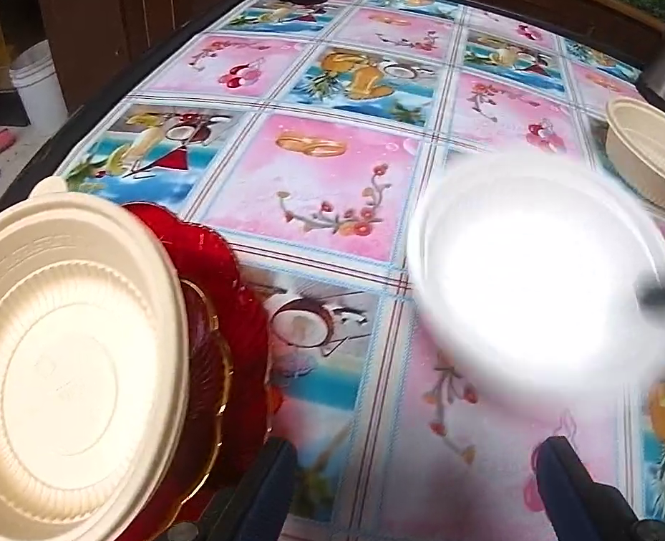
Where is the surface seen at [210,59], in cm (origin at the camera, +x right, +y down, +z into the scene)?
(-13.5, -22.1, 41.5)

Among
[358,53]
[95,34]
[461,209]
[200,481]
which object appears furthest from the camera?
[95,34]

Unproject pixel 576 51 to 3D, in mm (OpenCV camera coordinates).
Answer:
(332, -334, 513)

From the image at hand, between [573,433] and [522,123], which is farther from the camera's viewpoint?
[522,123]

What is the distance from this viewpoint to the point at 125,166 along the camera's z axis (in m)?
0.311

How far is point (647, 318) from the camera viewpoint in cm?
19.2

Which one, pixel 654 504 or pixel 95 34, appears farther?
pixel 95 34

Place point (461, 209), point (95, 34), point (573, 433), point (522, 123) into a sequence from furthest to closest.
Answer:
point (95, 34)
point (522, 123)
point (461, 209)
point (573, 433)

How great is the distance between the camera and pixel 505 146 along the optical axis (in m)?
0.339

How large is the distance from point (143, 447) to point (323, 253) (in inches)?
6.59

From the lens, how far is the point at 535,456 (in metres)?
0.189

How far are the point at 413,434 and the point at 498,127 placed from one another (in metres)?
0.282

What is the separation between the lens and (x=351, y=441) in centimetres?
19.5

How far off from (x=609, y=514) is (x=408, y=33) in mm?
533

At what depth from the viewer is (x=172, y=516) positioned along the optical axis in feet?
0.474

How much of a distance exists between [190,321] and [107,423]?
0.203 ft

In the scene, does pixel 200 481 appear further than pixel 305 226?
No

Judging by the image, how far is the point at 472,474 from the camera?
0.184 m

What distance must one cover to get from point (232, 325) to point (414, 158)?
19.6cm

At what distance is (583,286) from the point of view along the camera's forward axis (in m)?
0.224

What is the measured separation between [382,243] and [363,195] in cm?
4.4

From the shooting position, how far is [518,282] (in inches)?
9.21

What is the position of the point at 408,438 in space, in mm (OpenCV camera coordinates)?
(35, 80, 195)
